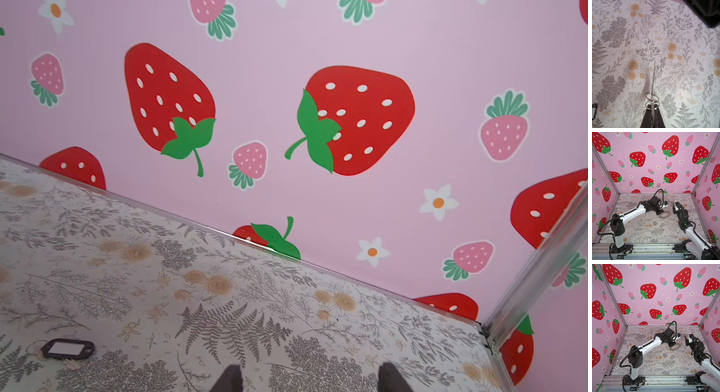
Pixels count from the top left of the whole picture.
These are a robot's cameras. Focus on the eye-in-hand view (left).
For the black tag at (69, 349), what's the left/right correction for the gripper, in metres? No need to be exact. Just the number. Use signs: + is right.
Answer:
-0.27
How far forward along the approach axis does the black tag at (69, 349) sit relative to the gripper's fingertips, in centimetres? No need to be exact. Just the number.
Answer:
17
